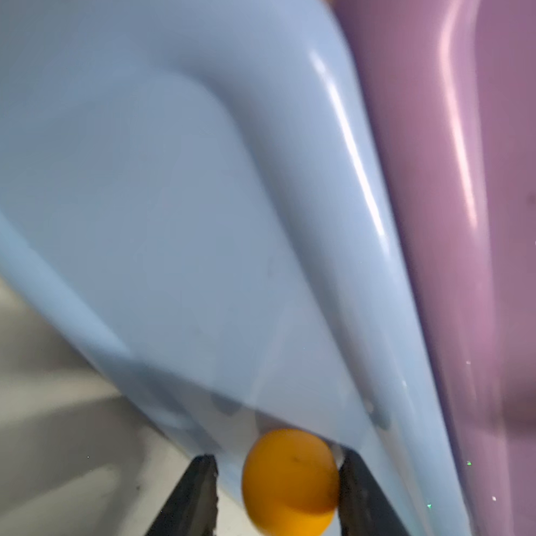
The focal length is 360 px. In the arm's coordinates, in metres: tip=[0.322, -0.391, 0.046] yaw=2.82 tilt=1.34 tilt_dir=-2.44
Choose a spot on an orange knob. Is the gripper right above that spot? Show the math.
Orange knob: pixel (291, 485)
Where the gripper would land: (278, 469)
Offset right in the picture ≈ -0.009 m, ignoring height (the point only appears right of the landing spot because of the viewpoint)
Offset up in the picture ≈ -0.003 m
Picture right, in the arm's axes = (cos(yaw), sin(yaw)) = (cos(2.82), sin(2.82)) = (-0.949, 0.316)
Picture up, in the arm's axes = (-sin(yaw), cos(yaw)) = (-0.316, -0.949)
Move = offset right × picture right + offset up × picture up = -0.009 × (-0.949, 0.316) + (-0.003) × (-0.316, -0.949) = (0.009, 0.000) m
Target = tip + move = (0.322, -0.391) + (0.009, 0.000) = (0.331, -0.391) m
Distance to move = √(0.009² + 0.000²) = 0.009 m
Lined up (within 0.02 m)? 0.009 < 0.02, so yes
